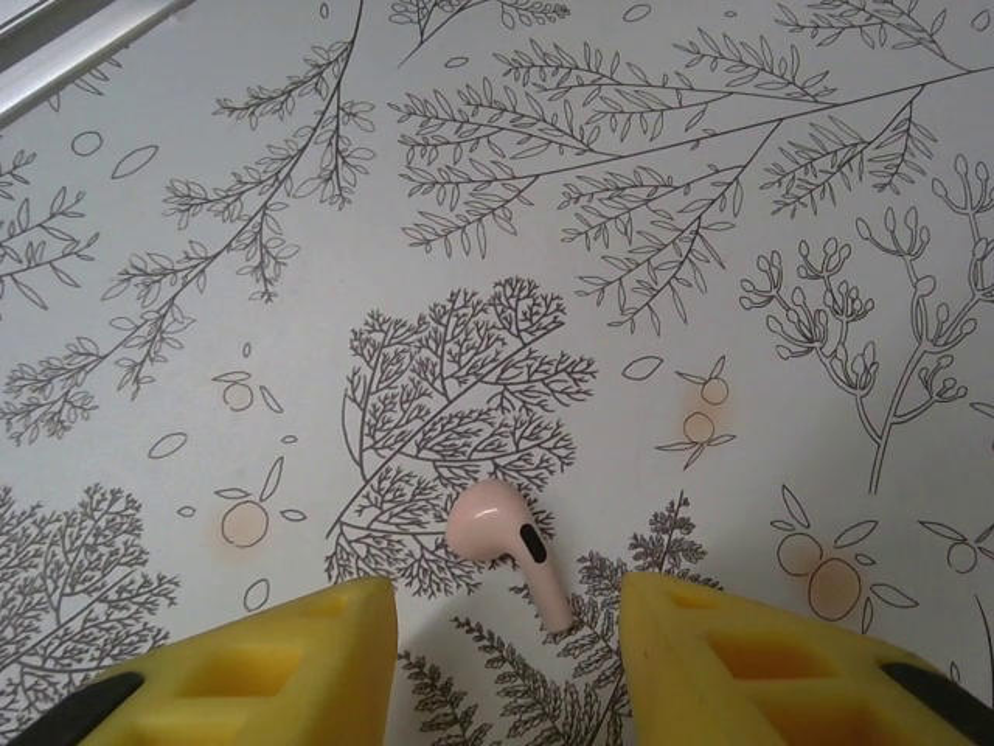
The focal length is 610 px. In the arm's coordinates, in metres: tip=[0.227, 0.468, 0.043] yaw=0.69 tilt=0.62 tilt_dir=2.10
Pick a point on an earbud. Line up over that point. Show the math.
Earbud: pixel (491, 524)
Spot straight below the gripper: (492, 575)
Error right in the image ≈ -0.002 m
Error up in the image ≈ 0.010 m
Image right, in the arm's axes = (cos(yaw), sin(yaw)) = (cos(0.69), sin(0.69)) = (0.771, 0.637)
Image up, in the arm's axes = (-sin(yaw), cos(yaw)) = (-0.637, 0.771)
Move = error right × image right + error up × image up = -0.002 × (0.771, 0.637) + 0.010 × (-0.637, 0.771) = (-0.008, 0.006) m
Target = tip + move = (0.227, 0.468) + (-0.008, 0.006) = (0.219, 0.474) m
Length of the move = √((-0.008)² + 0.006²) = 0.010 m
Lined up before the move (within 0.02 m)? 0.010 < 0.02, so yes
